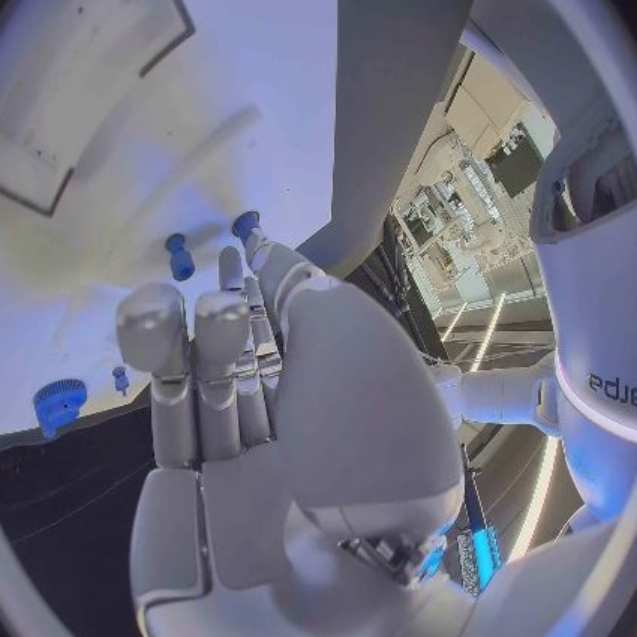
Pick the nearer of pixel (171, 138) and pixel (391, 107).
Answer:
Pixel (171, 138).
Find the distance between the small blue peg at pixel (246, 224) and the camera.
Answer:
Roughly 12.5 centimetres.
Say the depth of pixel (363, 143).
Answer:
Roughly 15.6 centimetres.
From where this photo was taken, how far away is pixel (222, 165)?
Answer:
Roughly 8.9 centimetres.
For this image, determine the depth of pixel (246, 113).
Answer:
Roughly 7.5 centimetres.
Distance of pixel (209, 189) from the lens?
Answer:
Roughly 9.4 centimetres.
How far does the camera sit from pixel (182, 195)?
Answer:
Roughly 8.3 centimetres.
